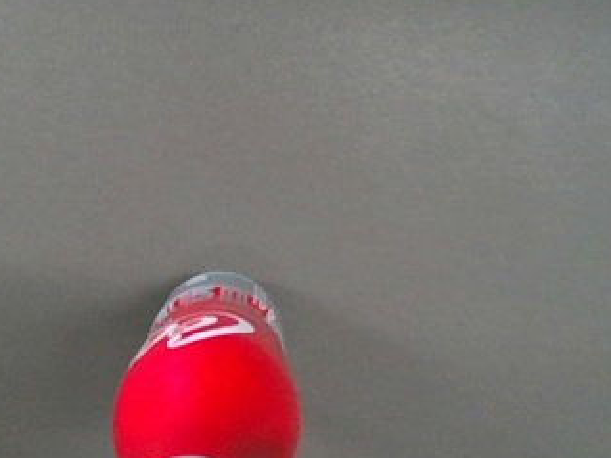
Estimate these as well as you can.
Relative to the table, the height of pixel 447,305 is 0 cm.
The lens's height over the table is 32 cm.
